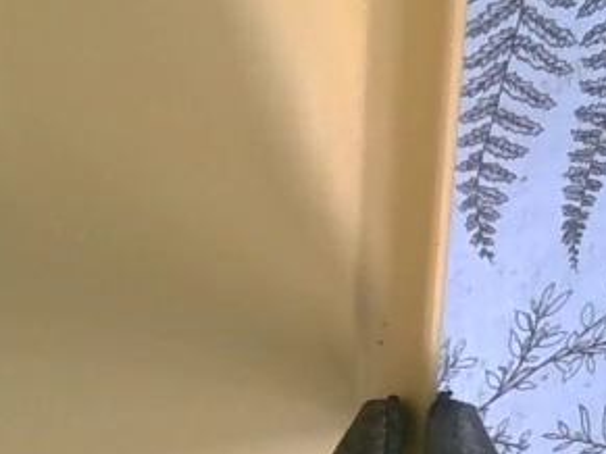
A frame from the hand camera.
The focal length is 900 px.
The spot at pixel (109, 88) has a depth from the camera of 12.2 cm.
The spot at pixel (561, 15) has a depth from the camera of 13.8 cm.
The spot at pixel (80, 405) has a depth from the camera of 13.8 cm.
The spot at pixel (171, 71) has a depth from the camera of 12.3 cm.
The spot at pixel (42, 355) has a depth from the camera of 13.4 cm.
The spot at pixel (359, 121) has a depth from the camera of 13.2 cm.
